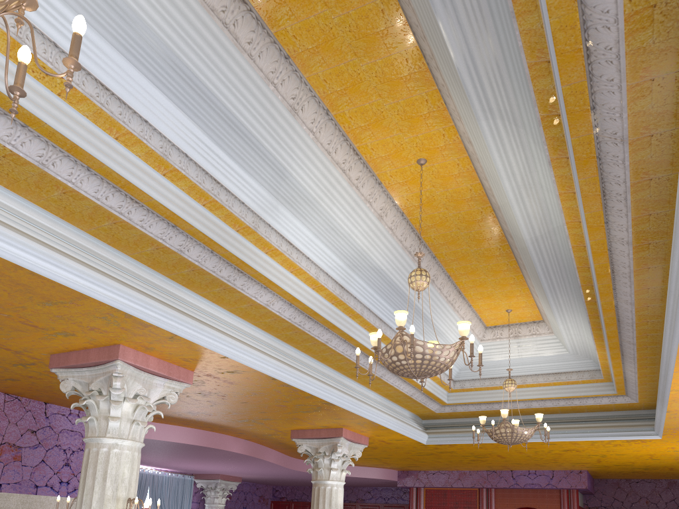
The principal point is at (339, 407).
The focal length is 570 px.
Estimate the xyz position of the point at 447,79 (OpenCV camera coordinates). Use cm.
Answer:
(75, -227, 394)

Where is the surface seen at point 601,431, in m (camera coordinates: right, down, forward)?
(4.42, 0.42, 9.59)

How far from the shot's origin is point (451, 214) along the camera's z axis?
20.0ft

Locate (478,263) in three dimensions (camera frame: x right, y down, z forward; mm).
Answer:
(1758, -1818, 7185)

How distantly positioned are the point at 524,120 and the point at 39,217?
3.57 metres

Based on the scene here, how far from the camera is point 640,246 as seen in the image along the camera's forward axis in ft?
14.2

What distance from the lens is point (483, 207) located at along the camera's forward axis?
594cm

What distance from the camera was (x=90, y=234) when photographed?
4553 mm

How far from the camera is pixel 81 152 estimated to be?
3682 mm

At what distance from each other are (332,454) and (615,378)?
4617 millimetres

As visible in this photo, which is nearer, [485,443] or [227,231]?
[227,231]

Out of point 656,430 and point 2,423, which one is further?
point 656,430

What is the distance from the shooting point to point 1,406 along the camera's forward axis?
8071mm

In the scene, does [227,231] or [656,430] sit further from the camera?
[656,430]

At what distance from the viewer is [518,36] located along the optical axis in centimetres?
293

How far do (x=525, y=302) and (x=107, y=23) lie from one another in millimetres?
6484

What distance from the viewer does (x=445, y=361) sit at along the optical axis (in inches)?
184

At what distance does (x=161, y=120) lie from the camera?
13.0 ft

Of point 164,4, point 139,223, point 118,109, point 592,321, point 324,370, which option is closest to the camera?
point 164,4

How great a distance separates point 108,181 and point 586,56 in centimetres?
308

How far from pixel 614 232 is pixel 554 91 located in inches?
55.4

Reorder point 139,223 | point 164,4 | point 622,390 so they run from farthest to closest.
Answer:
1. point 622,390
2. point 139,223
3. point 164,4

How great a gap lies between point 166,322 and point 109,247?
756mm
